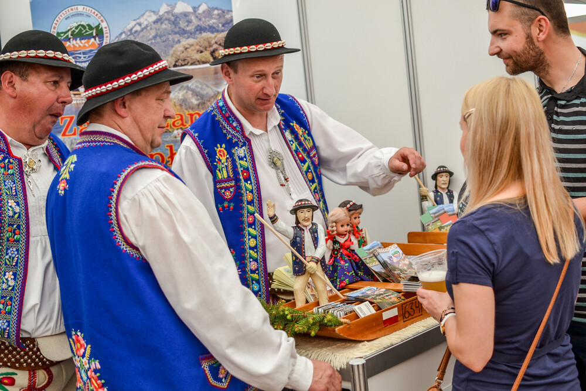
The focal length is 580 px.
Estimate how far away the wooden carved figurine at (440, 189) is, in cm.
394.9
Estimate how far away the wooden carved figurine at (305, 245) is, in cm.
206.2
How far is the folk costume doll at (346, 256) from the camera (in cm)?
232.2
